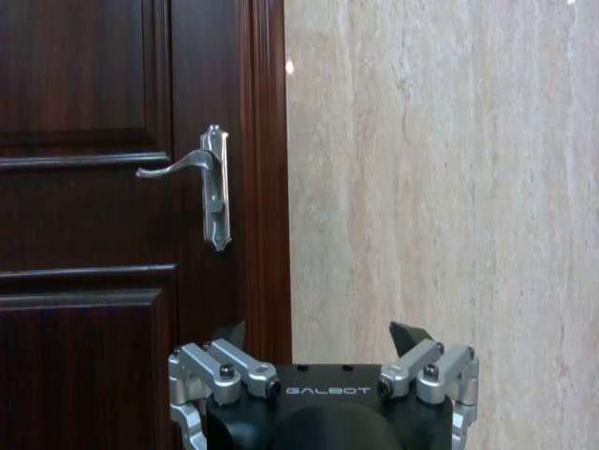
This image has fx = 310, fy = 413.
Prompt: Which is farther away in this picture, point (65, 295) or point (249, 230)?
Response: Point (65, 295).

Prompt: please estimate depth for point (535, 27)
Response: 39.2 cm.

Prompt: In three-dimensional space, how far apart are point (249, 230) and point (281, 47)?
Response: 17.0 cm.

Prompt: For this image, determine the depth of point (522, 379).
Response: 40.0 cm.

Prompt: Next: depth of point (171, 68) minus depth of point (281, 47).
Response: 12.0 cm.

